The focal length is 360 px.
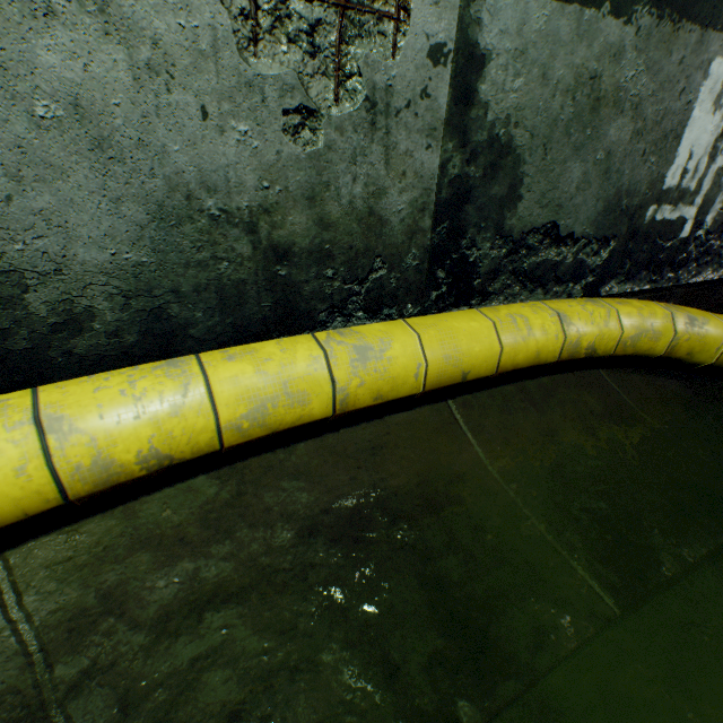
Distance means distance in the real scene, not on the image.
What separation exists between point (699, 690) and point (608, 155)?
2.64 metres

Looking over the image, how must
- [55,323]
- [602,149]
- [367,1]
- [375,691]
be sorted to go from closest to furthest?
[375,691]
[55,323]
[367,1]
[602,149]

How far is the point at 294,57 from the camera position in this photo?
4.46 feet

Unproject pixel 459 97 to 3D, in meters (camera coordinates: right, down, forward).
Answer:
(0.46, -1.25, 1.72)

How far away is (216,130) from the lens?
134 cm

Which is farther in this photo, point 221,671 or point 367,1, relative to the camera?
point 367,1

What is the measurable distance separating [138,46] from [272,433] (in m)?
1.37

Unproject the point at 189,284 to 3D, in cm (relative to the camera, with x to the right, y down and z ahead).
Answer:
(-71, -32, 150)

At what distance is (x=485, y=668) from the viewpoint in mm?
1155

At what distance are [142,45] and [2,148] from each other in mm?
524

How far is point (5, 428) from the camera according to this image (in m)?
1.03

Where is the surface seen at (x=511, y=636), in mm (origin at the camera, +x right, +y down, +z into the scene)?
(512, 940, 1235)

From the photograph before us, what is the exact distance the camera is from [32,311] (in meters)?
1.25

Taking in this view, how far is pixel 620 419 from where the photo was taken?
2256 millimetres

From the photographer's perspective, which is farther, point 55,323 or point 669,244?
point 669,244

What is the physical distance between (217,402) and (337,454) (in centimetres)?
65

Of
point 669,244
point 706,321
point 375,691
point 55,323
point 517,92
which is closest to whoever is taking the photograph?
point 375,691

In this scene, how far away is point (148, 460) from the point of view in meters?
1.22

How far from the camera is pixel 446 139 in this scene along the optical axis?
1.79 metres

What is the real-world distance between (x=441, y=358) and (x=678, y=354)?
190cm

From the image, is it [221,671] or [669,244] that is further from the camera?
[669,244]

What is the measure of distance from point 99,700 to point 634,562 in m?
1.92

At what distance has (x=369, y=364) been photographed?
1.60 meters
